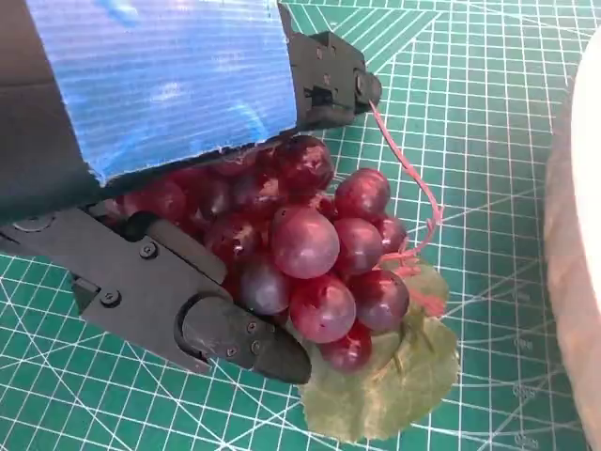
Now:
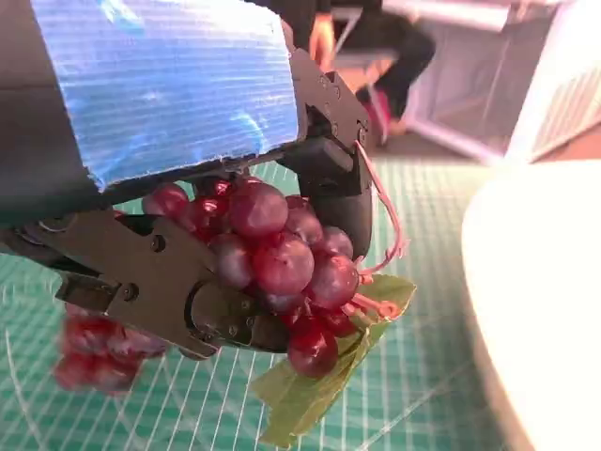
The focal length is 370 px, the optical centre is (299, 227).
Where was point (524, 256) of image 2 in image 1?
out of view
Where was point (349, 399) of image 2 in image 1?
hidden
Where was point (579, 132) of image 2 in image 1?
out of view
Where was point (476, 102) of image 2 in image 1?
out of view
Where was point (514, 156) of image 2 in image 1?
out of view
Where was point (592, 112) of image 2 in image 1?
out of view
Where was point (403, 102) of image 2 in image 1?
out of view
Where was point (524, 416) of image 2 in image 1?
out of view
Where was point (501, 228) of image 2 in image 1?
out of view
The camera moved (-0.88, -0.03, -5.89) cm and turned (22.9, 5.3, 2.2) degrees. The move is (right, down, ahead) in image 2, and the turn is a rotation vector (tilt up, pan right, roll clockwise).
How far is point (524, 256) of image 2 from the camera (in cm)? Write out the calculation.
Same point in image 1: out of view, so can't triangulate
Depth by eye: about 23.8 cm
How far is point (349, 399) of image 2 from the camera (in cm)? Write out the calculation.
Same point in image 1: hidden, so can't triangulate
Depth by eye: about 17.9 cm
